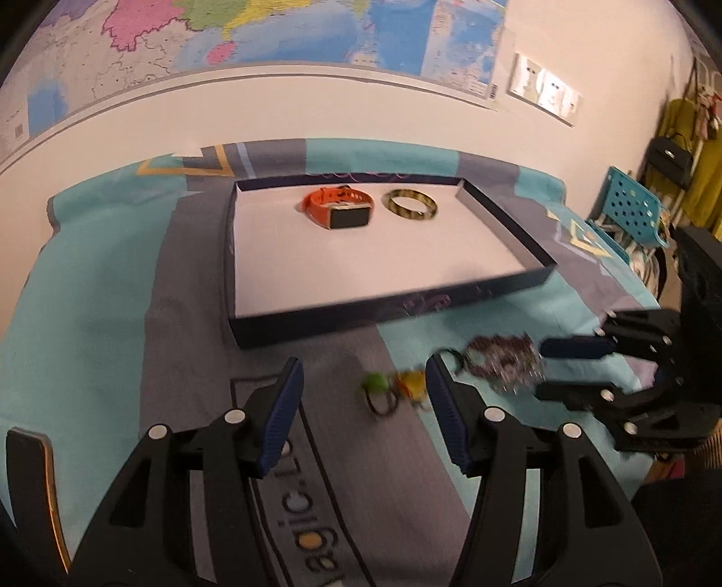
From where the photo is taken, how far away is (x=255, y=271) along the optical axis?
206 mm

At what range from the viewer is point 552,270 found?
0.774ft

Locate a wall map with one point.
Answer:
[270, 35]

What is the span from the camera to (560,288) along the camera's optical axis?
0.259 m

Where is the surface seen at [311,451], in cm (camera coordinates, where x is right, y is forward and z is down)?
(-2.7, 12.6, 8.4)

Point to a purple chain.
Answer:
[501,359]

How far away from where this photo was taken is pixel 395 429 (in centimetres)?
14.2

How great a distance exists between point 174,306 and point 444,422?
190mm

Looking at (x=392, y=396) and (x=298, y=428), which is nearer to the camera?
(x=298, y=428)

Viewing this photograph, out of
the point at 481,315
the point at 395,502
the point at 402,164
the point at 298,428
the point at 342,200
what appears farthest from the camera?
the point at 402,164

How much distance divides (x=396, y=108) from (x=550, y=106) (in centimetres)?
35.3

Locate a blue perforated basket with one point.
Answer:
(632, 205)

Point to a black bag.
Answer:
(677, 158)

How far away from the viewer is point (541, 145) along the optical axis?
17.80 inches

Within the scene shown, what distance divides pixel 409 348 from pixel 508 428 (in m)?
0.116

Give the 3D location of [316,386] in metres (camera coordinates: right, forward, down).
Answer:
(-0.028, 0.153, 0.056)

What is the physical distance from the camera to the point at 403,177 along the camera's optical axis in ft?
1.047

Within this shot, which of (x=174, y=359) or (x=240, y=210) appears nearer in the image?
(x=174, y=359)

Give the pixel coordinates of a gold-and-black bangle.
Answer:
(411, 205)

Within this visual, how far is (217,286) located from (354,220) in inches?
5.46

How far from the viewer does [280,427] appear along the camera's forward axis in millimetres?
82

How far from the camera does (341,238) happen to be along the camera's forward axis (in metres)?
0.251

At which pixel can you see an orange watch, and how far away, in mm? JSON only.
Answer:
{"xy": [339, 208], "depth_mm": 245}
